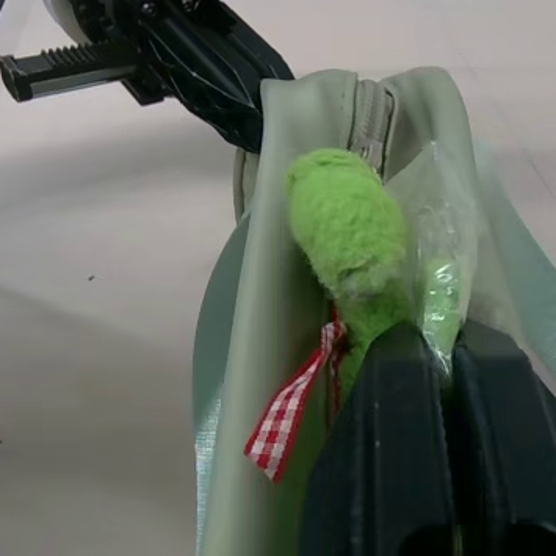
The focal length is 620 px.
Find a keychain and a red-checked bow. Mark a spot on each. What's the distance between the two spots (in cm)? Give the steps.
Keychain: pixel (351, 235), depth ≈ 9.7 cm
Red-checked bow: pixel (285, 404), depth ≈ 9.0 cm
Gap across the image ≈ 2.7 cm
Depth gap = 9.7 - 9.0 = 0.7 cm
Distance = sqrt(gap across the image^2 + depth gap^2) = sqrt(2.7^2 + 0.7^2) = 2.8 cm
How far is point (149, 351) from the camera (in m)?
0.29
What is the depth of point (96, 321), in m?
0.31
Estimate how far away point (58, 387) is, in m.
0.28
